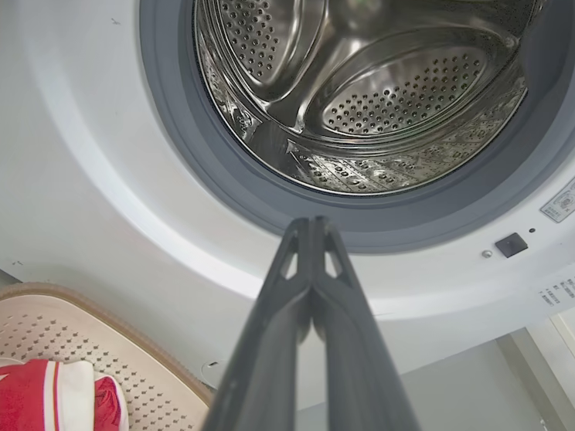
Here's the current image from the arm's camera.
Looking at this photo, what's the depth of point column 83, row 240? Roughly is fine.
Approx. 17 inches.
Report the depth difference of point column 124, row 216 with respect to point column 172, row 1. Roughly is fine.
Approx. 4 inches.
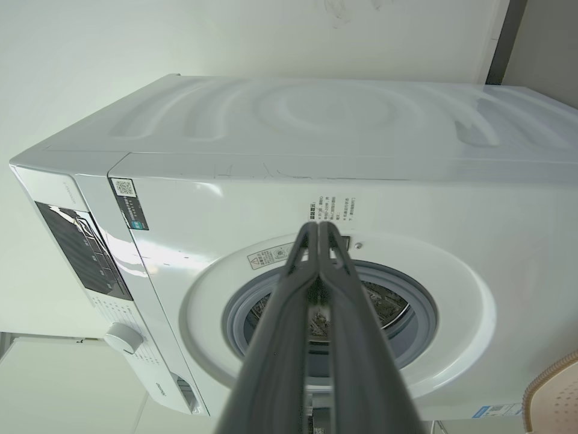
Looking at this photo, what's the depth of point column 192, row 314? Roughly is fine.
Approx. 18 inches.
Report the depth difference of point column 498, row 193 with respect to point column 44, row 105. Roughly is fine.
Approx. -26 inches.
